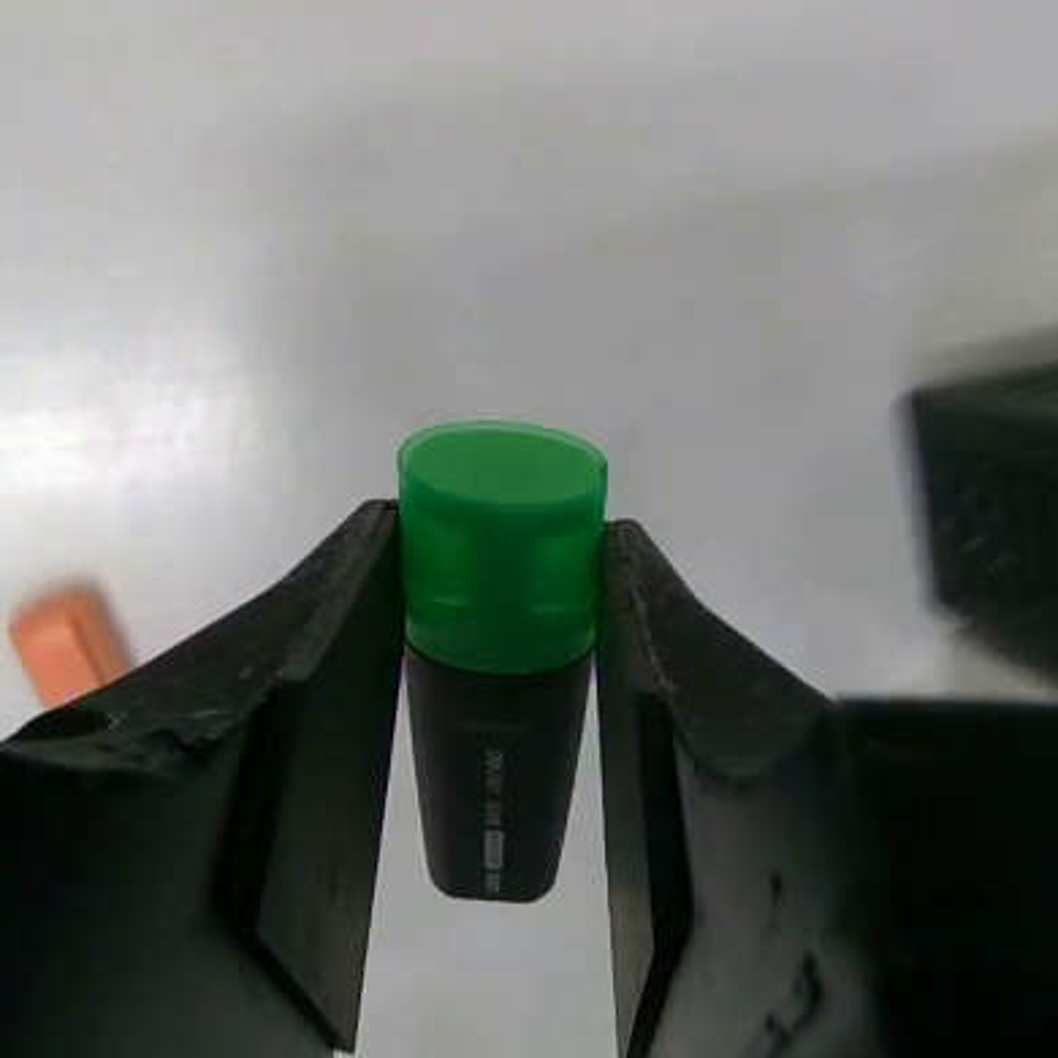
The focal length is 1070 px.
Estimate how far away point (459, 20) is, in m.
0.315
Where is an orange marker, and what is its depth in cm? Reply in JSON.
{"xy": [69, 644], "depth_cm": 29.2}
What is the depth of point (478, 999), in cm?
33.8
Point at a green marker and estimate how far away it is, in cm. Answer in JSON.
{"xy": [497, 500], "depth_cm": 12.3}
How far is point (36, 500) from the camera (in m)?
0.302
